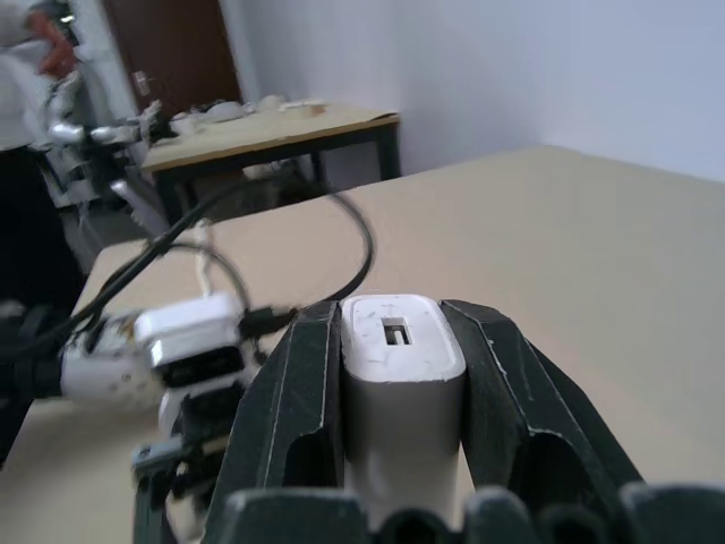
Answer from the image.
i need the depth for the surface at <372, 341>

3.3in

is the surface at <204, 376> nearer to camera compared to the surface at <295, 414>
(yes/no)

no

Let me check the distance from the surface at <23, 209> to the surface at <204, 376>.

36.6in

